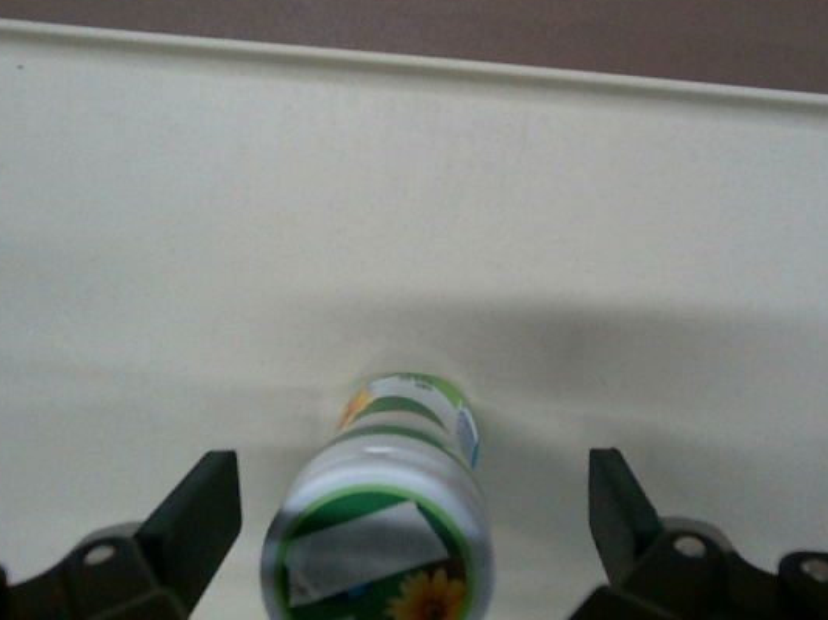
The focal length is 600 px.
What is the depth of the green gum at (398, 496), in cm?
14.3
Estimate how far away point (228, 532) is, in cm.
13.1
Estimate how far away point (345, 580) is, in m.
0.14
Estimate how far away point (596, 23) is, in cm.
21.1
